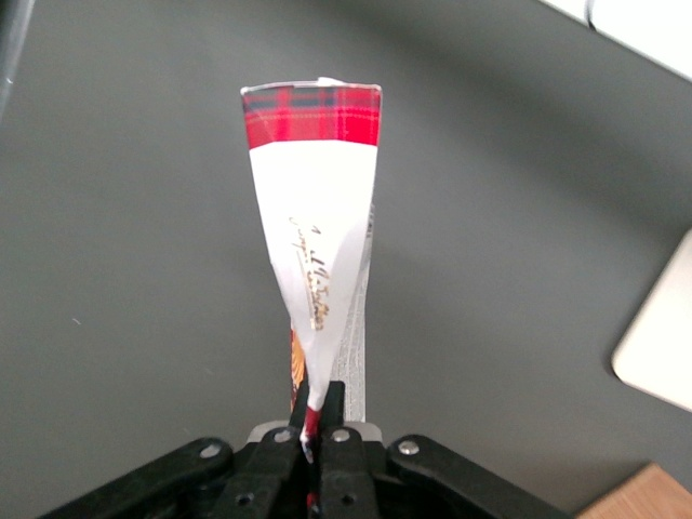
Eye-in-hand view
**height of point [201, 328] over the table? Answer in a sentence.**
It's 0.0 inches up.

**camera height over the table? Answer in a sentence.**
The camera is at 23.8 inches.

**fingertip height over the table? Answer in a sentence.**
I'd estimate 18.0 inches.

